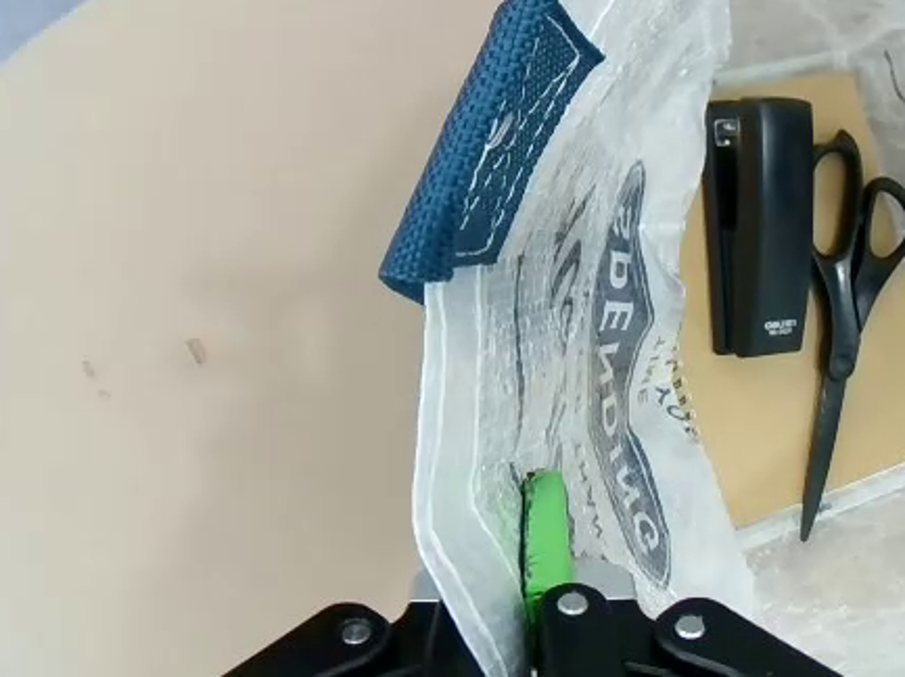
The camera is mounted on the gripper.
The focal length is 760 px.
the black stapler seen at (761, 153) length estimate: 10.8 centimetres
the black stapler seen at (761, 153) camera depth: 30.1 centimetres
